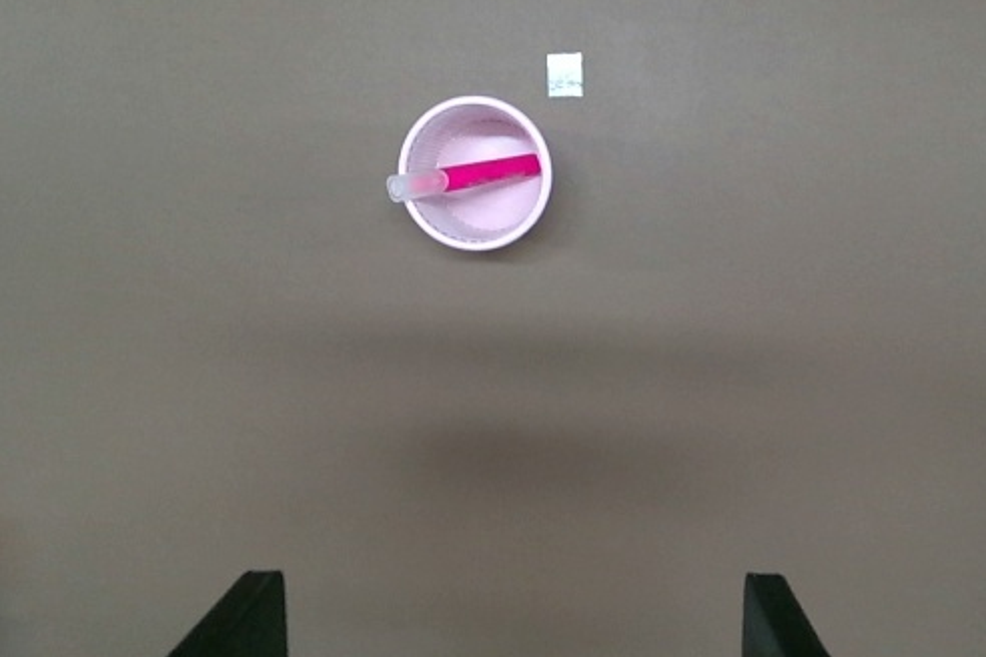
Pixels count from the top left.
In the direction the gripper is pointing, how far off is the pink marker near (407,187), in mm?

291 mm

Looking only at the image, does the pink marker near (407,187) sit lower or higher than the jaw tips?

higher

